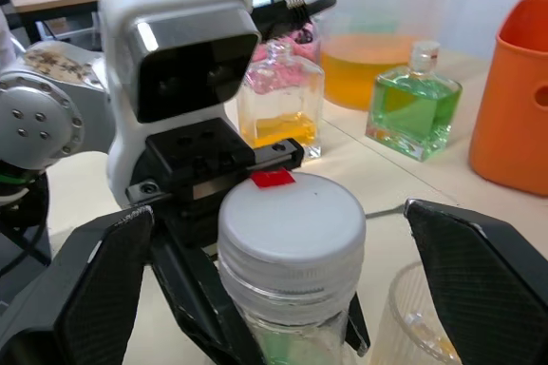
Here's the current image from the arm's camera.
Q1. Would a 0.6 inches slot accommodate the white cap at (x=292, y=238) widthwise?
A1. No.

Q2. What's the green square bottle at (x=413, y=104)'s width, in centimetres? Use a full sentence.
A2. A gripper closing on the green square bottle at (x=413, y=104) needs an opening of about 9.6 centimetres.

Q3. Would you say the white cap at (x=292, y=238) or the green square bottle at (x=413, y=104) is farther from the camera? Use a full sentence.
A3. Between the white cap at (x=292, y=238) and the green square bottle at (x=413, y=104), the object deeper in the scene is the green square bottle.

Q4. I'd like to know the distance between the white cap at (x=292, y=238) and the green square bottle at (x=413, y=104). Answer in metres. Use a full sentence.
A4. From the white cap at (x=292, y=238) to the green square bottle at (x=413, y=104) it is 0.400 metres.

